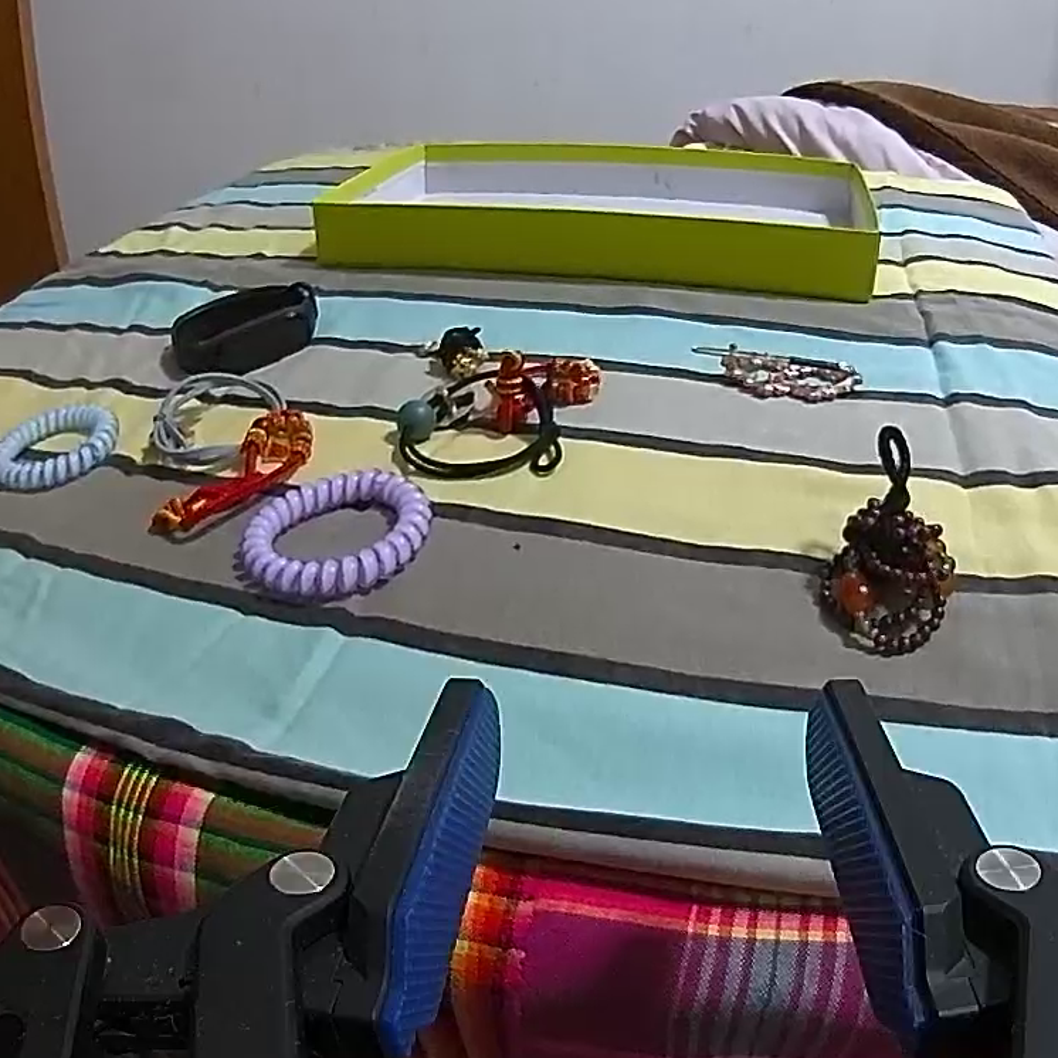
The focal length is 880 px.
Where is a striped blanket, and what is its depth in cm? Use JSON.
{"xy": [655, 976], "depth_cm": 13.5}
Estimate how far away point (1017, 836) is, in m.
0.154
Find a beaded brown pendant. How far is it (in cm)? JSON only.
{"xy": [884, 586], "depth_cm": 20.8}
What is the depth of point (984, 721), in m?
0.182
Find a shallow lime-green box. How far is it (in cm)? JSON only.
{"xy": [514, 209], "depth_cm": 38.7}
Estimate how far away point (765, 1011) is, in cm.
13.1
